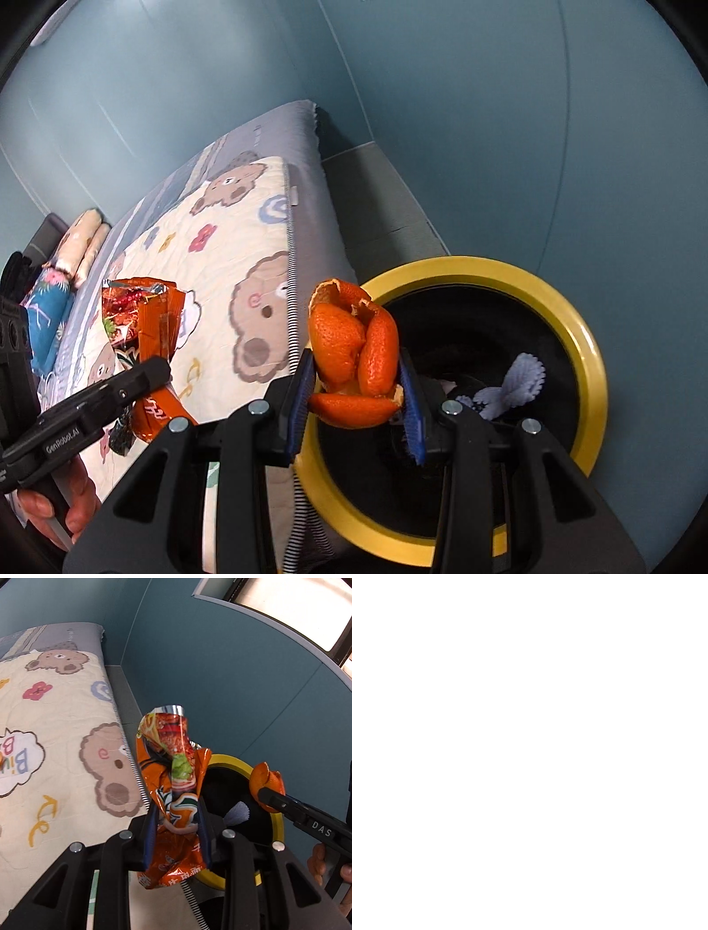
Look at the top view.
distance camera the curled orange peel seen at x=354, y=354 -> 10.6 centimeters
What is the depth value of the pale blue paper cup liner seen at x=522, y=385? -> 23.0 centimeters
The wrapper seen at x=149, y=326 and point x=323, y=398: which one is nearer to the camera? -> Point x=323, y=398
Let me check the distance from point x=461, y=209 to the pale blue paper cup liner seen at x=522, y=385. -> 51.5 centimeters
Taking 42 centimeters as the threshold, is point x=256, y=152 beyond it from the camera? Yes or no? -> Yes
